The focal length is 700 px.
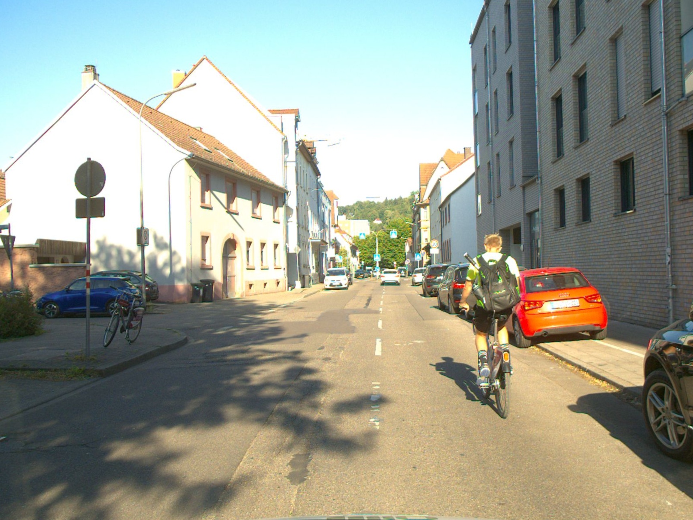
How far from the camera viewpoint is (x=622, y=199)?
17.1 metres

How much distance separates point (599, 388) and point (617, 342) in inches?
171

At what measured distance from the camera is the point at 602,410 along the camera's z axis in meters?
7.66

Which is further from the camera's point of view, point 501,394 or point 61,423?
point 61,423

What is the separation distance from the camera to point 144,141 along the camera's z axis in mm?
33678

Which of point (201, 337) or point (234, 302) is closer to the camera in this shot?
point (201, 337)

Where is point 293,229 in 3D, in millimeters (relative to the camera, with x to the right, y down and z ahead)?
(-3854, -2122, 50979)

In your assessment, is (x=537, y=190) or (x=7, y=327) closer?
(x=7, y=327)

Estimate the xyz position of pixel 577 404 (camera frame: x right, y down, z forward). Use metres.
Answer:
(2.61, 1.56, 7.94)

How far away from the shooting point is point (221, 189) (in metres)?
37.6

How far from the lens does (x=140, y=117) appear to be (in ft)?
112

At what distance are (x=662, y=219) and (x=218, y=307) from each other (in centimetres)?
2137

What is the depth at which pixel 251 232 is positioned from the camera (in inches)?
1658

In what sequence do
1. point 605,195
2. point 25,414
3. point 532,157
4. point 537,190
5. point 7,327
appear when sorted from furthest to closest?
1. point 532,157
2. point 537,190
3. point 605,195
4. point 7,327
5. point 25,414

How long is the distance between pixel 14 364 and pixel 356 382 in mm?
6051

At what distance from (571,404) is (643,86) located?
9572 mm

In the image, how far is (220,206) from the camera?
1474 inches

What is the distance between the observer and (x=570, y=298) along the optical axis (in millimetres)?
12955

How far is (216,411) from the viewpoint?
7858 mm

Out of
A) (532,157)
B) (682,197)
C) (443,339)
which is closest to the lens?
(682,197)

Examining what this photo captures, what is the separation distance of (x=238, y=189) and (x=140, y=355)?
91.4ft

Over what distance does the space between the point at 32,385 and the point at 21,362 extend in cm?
195

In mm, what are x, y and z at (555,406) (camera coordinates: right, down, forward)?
(2340, 1559, 7826)
